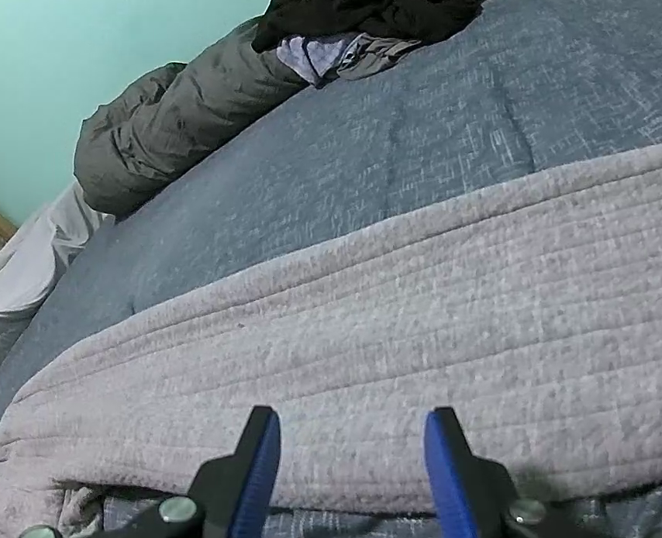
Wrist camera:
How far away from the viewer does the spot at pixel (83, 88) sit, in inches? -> 51.3 inches.
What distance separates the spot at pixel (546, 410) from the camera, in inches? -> 5.9 inches.
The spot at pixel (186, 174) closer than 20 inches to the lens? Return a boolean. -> False
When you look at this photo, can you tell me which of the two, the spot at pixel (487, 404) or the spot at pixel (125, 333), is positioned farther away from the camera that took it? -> The spot at pixel (125, 333).
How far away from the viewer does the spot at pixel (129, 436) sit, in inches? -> 11.2 inches.
